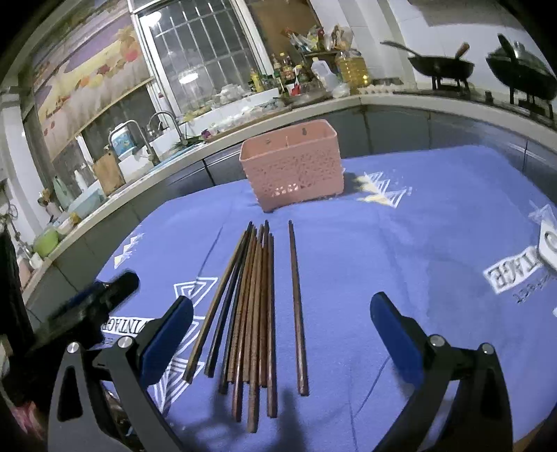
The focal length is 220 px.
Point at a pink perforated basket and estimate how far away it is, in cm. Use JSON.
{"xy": [292, 164], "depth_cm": 32.9}
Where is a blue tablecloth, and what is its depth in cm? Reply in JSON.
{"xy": [400, 260], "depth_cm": 21.5}
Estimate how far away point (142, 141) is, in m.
1.077
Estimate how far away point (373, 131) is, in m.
0.841
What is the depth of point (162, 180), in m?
0.748
